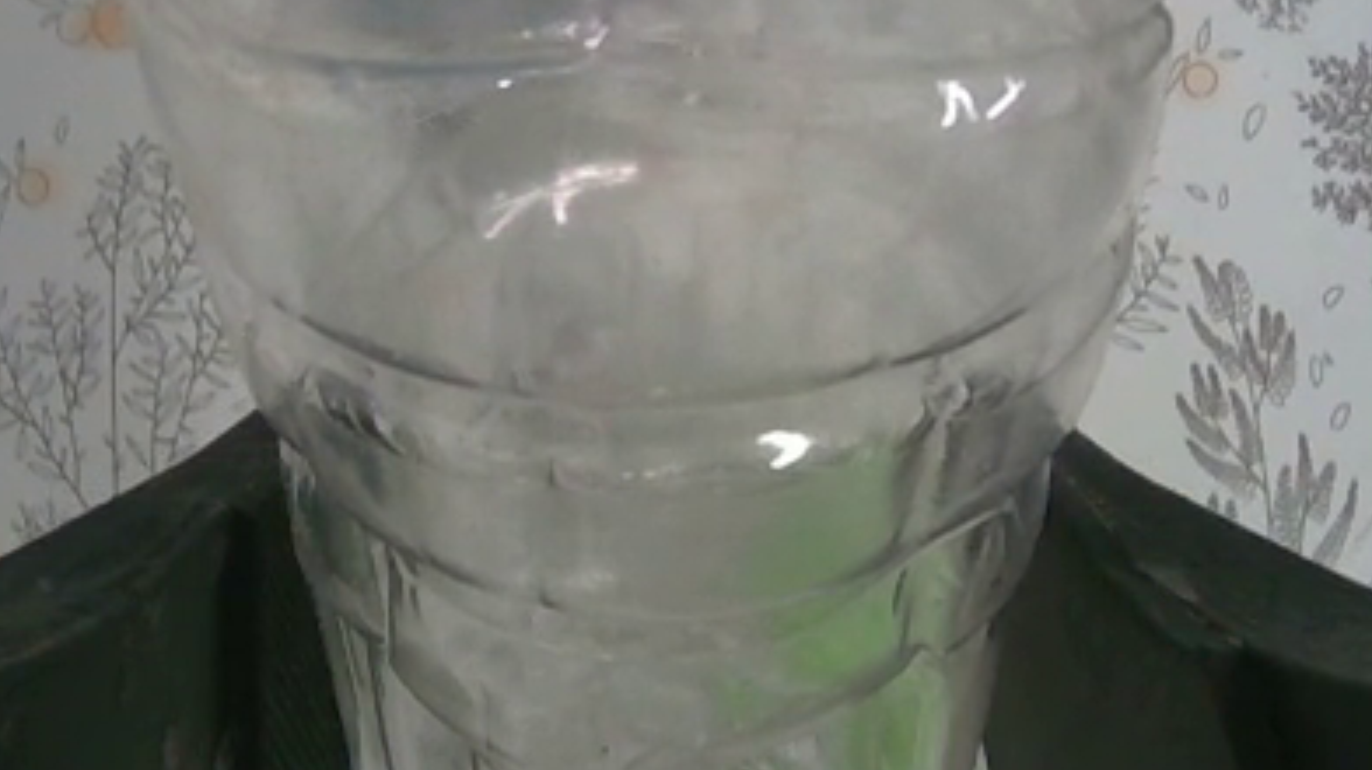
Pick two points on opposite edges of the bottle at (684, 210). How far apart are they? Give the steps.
Actual size: about 20.5 cm
Opposite edges: (194, 210), (1132, 210)
Size in the image = 1132 - 194 = 938 px
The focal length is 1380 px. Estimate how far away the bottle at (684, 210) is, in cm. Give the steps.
Distance = focal length * actual size / size in the image = 1380 * 20.5 / 938 = 30.2 cm
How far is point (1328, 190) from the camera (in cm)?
29.0
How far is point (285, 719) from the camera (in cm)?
10.9
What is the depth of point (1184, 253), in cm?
29.1
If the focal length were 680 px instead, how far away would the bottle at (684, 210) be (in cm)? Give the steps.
Distance = focal length * actual size / size in the image = 680 * 20.5 / 938 = 14.9 cm
